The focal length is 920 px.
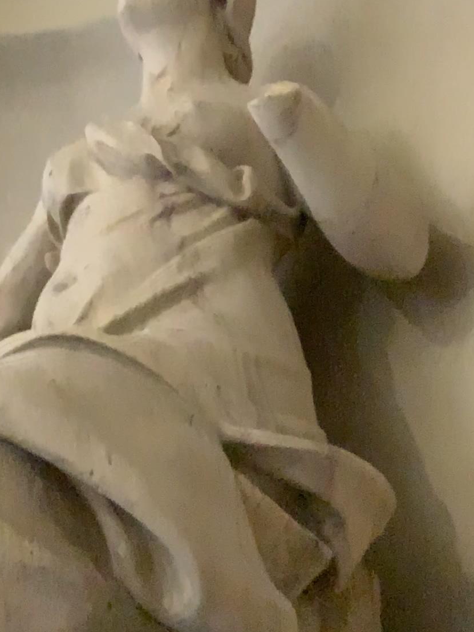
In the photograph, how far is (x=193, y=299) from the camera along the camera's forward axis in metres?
1.78

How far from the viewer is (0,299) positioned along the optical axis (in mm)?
2423

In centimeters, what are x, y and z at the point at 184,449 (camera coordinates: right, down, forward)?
(-8, 19, 133)

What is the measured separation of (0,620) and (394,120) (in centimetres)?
183

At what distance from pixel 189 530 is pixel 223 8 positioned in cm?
183

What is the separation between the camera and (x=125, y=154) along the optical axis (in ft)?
6.89

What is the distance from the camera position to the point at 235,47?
2.63m

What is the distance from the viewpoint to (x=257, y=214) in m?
2.11

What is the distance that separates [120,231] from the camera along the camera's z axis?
1.96 m

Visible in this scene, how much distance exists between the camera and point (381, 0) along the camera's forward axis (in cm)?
277

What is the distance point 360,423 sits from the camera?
87.4 inches

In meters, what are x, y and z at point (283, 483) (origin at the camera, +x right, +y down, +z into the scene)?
(0.07, 0.26, 1.44)

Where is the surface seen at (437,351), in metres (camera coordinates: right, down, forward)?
(0.46, 0.08, 2.11)

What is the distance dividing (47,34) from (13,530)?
10.4 ft

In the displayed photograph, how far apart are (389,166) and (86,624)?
1.25m

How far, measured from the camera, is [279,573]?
139cm
